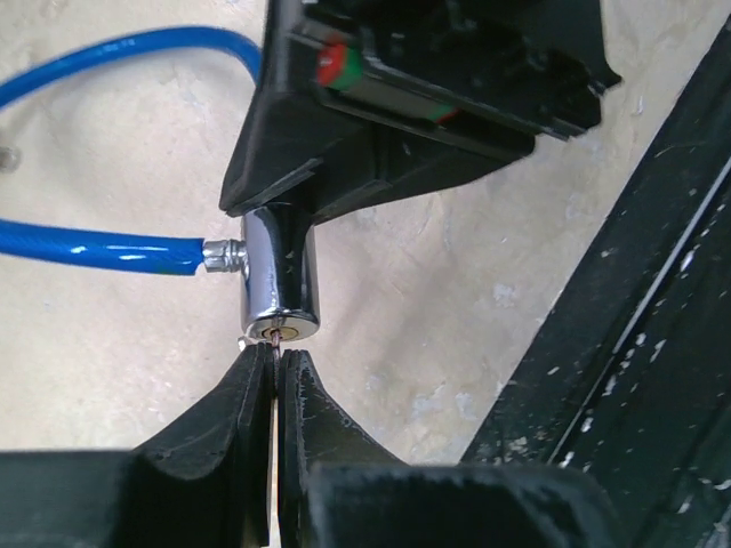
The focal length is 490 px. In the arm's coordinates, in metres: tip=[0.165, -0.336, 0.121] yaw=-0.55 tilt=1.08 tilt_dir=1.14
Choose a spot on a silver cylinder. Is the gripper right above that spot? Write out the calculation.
Silver cylinder: at (280, 293)
Where the gripper would land: (335, 371)
Gap right in the image ≈ 0.001 m
Gap up in the image ≈ 0.019 m
Image right, in the arm's axes = (cos(yaw), sin(yaw)) = (cos(-0.55), sin(-0.55)) = (0.853, -0.523)
Image up, in the arm's axes = (-sin(yaw), cos(yaw)) = (0.523, 0.853)
Move = gap right × image right + gap up × image up = 0.001 × (0.853, -0.523) + 0.019 × (0.523, 0.853) = (0.011, 0.016) m
New position = tip + move = (0.165, -0.336) + (0.011, 0.016) = (0.176, -0.320) m
Length of the move = √(0.011² + 0.016²) = 0.019 m
Lined up (within 0.02 m)? 0.019 < 0.02, so yes
